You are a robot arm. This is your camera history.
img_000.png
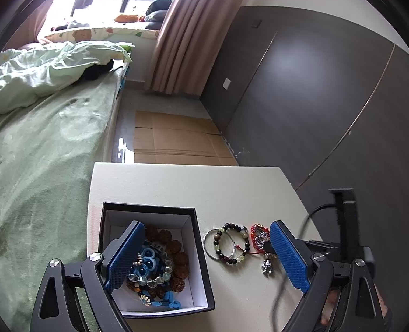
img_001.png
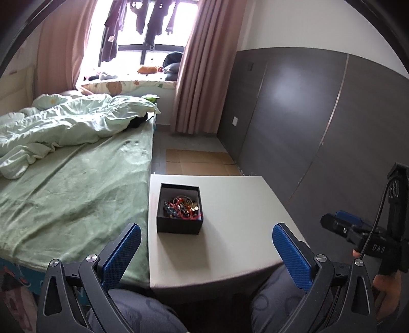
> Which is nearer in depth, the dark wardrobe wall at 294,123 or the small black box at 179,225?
Should be the small black box.
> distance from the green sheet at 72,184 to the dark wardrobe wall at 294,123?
Around 1.118 metres, point to point.
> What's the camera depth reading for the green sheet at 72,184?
It's about 0.370 metres away.
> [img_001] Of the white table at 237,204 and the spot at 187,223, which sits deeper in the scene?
The white table at 237,204 is further away.
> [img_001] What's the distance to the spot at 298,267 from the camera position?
Roughly 0.067 metres.
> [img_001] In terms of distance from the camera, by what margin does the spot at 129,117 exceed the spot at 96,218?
Looks like 0.400 metres.
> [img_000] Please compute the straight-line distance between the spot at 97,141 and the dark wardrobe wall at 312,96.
Roughly 0.843 metres in a straight line.
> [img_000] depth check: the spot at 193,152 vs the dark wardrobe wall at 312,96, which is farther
The spot at 193,152 is deeper.
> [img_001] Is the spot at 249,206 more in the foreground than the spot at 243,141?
Yes.
